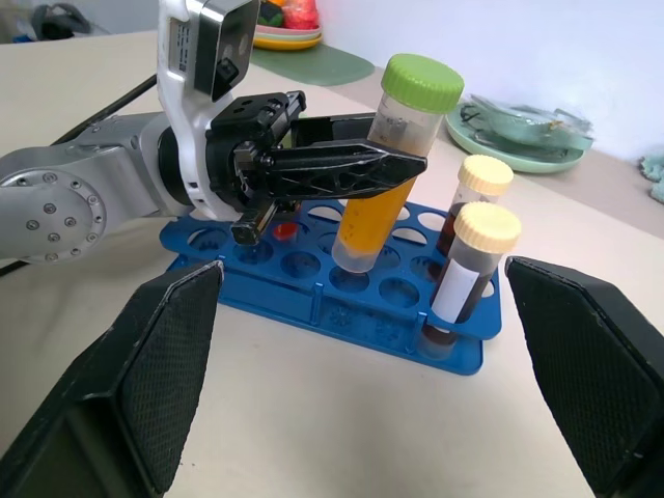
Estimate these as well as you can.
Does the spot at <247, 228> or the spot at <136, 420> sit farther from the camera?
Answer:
The spot at <247, 228>
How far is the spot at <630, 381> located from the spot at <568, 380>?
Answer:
0.015m
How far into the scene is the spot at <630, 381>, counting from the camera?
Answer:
0.062m
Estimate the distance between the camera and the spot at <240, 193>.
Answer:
0.211m
